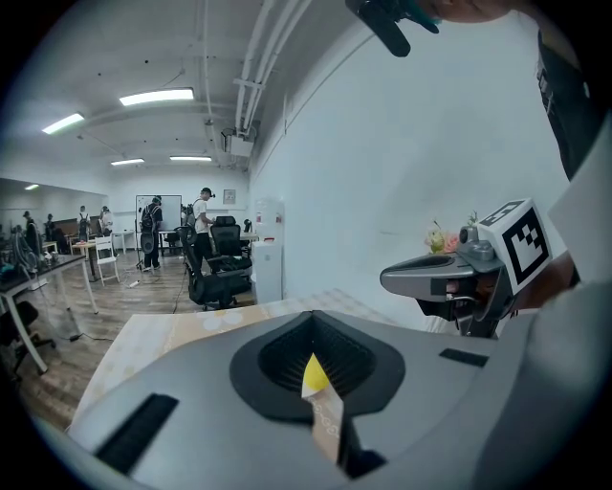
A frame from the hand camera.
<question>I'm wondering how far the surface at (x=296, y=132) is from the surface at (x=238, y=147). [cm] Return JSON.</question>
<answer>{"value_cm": 195.8}</answer>
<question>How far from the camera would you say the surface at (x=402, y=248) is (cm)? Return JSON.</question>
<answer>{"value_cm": 41.6}</answer>
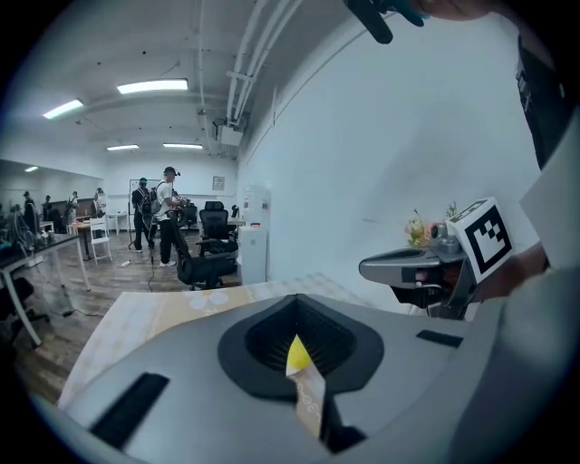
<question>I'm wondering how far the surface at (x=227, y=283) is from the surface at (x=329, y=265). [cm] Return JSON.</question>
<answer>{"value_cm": 148.4}</answer>
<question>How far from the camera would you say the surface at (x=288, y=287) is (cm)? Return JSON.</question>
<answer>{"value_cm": 53.2}</answer>
